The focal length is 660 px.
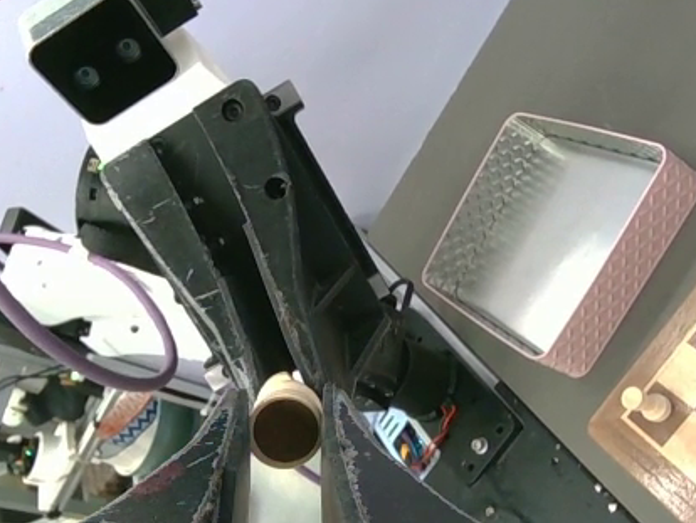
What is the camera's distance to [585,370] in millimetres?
495

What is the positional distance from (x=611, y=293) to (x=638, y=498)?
140 mm

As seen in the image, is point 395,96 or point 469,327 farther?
point 395,96

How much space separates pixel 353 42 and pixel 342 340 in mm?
595

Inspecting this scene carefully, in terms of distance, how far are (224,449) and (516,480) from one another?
45.1cm

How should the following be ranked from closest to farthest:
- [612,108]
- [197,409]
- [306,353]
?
[306,353]
[612,108]
[197,409]

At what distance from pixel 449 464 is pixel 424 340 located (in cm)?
12.9

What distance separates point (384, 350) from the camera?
0.52m

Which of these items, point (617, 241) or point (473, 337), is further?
point (473, 337)

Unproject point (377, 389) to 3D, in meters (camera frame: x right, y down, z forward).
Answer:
(0.024, 0.104, 0.530)

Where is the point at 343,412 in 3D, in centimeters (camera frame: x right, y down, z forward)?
(-0.1, 2.9, 12.3)

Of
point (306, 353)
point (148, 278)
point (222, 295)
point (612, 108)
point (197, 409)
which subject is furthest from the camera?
point (197, 409)

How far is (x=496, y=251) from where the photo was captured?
617mm

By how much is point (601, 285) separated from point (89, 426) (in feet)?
3.35

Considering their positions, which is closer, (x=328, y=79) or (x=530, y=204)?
(x=530, y=204)

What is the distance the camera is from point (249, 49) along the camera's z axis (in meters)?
0.72

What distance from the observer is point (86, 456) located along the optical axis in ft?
3.92

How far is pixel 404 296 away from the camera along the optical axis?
0.70m

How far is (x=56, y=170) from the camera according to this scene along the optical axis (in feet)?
2.31

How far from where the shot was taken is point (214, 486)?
0.09 meters

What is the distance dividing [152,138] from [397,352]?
1.129 ft

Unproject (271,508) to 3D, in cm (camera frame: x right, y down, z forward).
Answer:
(-8.9, 29.0, 75.0)

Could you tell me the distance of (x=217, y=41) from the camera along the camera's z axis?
2.303 feet
